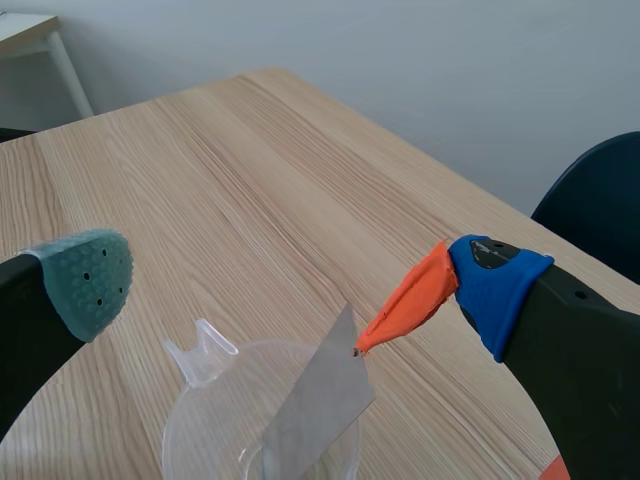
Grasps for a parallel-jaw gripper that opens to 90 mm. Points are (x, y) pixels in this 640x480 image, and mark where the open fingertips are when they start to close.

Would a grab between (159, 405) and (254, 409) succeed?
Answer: No

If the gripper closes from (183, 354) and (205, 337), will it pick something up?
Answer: No

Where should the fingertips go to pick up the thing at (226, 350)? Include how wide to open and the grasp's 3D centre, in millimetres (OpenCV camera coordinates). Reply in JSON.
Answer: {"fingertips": [[156, 358], [244, 354]], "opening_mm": 68, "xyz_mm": [-97, 91, 300]}

